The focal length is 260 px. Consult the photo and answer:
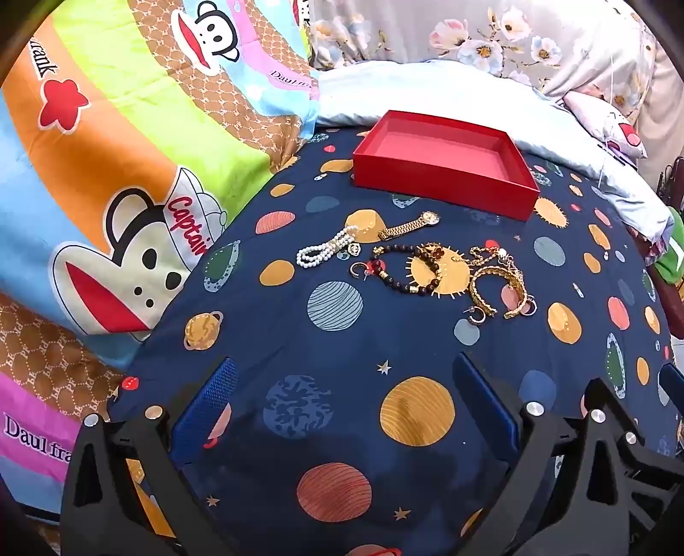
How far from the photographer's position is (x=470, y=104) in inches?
21.19

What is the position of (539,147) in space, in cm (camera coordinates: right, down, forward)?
(42.7, -28.3, 39.8)

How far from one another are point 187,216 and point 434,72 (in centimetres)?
113.1

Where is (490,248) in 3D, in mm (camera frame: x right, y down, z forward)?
(162, -32, 255)

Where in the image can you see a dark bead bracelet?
[410,273]

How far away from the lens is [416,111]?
466 millimetres

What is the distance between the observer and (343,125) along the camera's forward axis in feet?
1.64

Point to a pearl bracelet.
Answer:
[327, 248]

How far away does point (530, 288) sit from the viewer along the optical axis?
0.22 meters

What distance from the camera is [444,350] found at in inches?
7.58

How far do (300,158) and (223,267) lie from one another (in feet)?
0.83

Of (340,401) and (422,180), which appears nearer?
(340,401)

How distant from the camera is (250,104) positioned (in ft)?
1.35

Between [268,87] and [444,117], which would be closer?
[444,117]

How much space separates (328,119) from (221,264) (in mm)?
392

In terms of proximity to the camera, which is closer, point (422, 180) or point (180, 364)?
point (180, 364)

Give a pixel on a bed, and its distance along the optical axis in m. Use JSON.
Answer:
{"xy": [342, 341], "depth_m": 0.205}

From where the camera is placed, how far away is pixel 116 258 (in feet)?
0.61

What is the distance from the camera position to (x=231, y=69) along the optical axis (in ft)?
1.22

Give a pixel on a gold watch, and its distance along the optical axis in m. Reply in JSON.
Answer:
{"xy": [410, 226], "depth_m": 0.281}

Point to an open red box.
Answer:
[444, 164]

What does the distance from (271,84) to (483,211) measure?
1.733 feet
